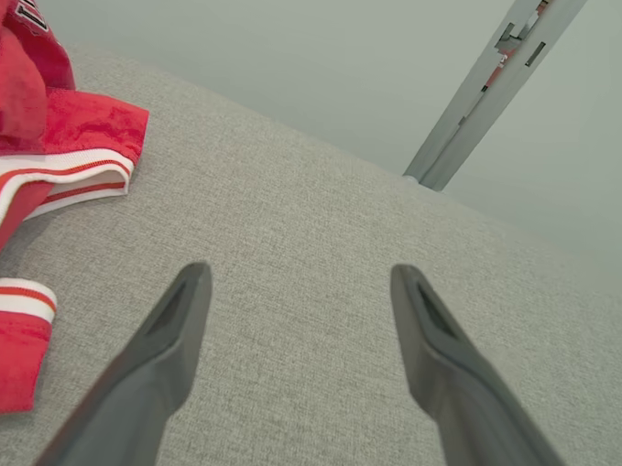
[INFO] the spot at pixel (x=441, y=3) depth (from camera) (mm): 607
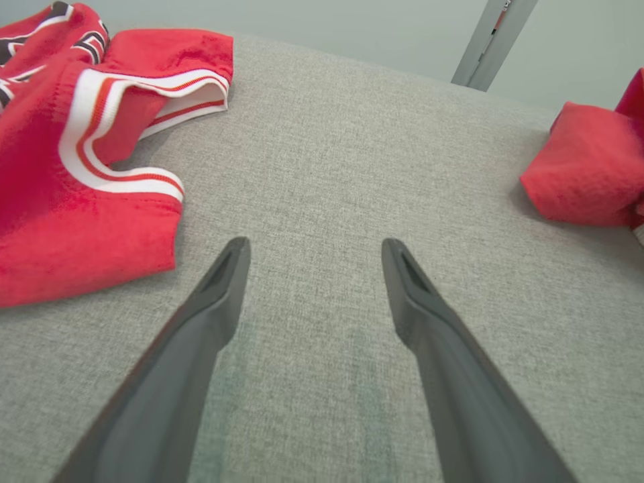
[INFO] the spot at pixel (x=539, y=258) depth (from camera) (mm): 184
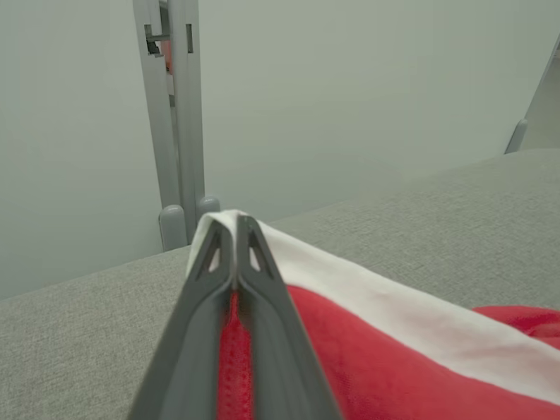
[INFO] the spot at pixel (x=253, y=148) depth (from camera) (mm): 569
